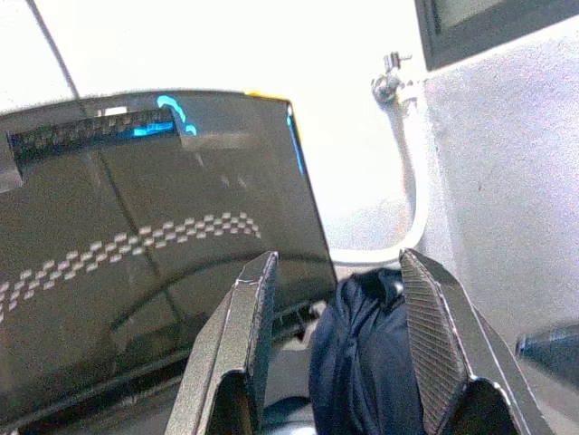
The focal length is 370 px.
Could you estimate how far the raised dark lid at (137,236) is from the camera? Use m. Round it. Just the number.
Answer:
0.39
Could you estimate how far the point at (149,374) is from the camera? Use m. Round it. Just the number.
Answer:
0.39
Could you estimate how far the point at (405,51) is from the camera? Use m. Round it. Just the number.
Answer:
0.66
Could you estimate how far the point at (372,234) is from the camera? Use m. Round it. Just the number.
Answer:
0.70
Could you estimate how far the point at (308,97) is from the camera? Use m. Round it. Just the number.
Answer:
0.63
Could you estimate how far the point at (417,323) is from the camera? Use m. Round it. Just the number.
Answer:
0.09
